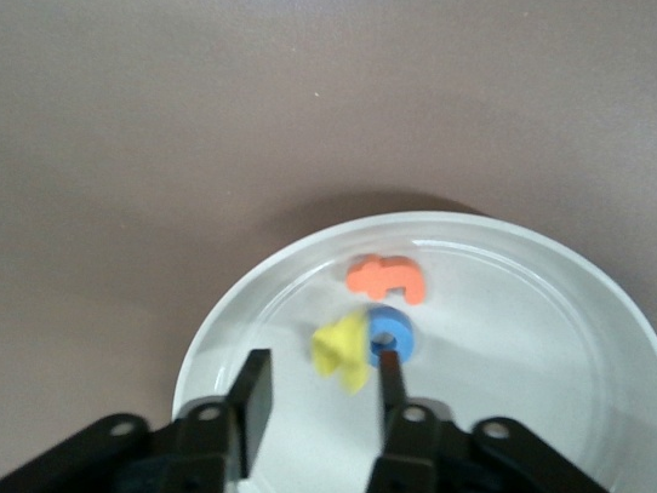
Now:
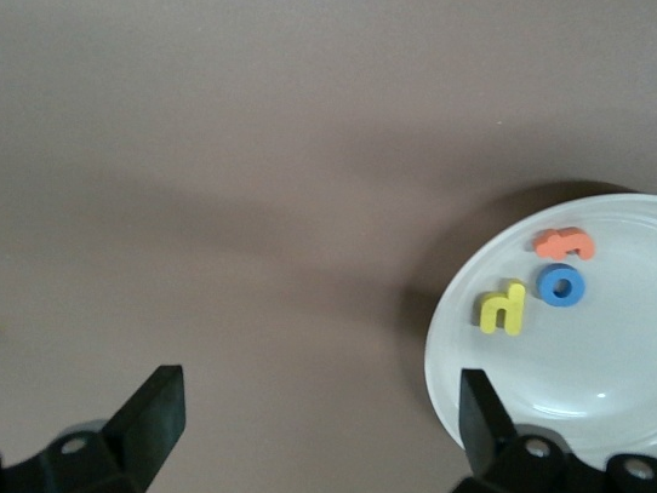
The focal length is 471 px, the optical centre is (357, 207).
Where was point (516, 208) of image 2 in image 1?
[334, 220]
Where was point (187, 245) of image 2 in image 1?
out of view
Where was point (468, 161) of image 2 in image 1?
[274, 143]
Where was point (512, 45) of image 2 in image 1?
out of view
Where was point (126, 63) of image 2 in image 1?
out of view
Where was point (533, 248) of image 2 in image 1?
[345, 278]
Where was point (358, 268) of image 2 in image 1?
[115, 270]
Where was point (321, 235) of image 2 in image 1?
[67, 216]
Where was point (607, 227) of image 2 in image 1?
[447, 262]
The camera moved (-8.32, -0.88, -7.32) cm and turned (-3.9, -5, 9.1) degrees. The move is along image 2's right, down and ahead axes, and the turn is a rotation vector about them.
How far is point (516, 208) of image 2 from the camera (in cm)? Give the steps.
In image 1: (334, 220)
Lens distortion: small
Corrected for the turn = (334, 220) rotated by (3.9, 5, -9.1) degrees = (375, 188)
Parallax in x = 375 - 516 = -141 px
Pixels from centre = 375 - 357 = 18 px
Depth = (focal length * move right - pixels from centre * move ahead) / parallax = (471 * (-8.32) - 18 * (-7.32)) / (-141) = (-3918.72 - (-131.76)) / (-141) = -3786.96 / (-141) = 26.9 cm
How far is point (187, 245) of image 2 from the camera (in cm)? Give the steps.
In image 1: out of view, so can't triangulate
Estimated depth ≈ 29.2 cm
